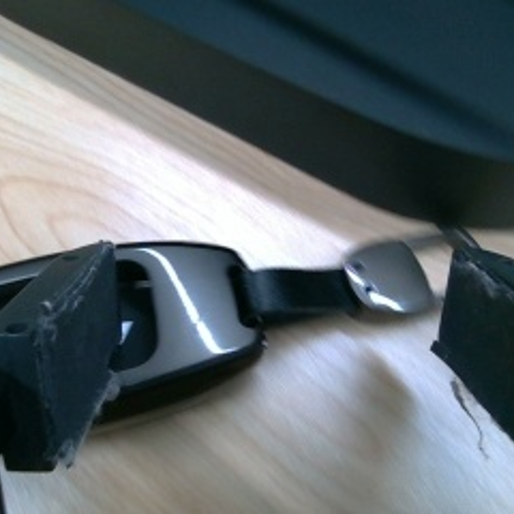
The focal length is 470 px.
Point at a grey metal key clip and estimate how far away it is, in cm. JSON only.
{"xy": [384, 273], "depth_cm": 11.8}
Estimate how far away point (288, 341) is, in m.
0.116
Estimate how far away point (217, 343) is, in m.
0.100
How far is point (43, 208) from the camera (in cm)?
13.2
